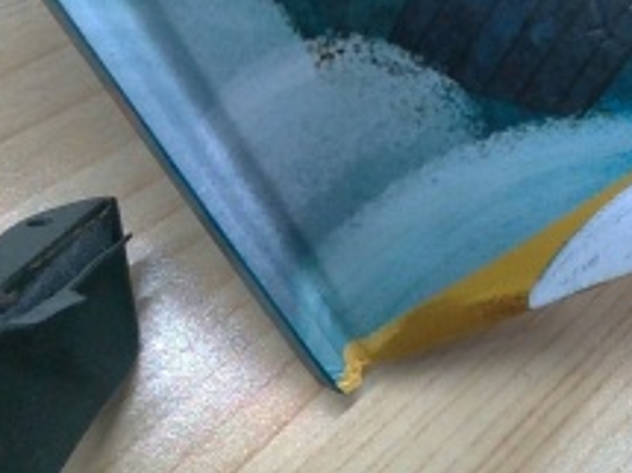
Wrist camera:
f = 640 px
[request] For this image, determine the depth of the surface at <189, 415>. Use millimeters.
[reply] 98 mm
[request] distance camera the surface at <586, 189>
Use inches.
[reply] 3.3 in
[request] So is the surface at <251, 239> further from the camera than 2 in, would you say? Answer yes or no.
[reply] yes
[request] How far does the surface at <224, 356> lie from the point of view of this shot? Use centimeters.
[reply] 10.2 cm
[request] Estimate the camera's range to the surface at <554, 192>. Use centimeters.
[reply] 8.6 cm
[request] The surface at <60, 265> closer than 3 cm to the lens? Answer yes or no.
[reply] no
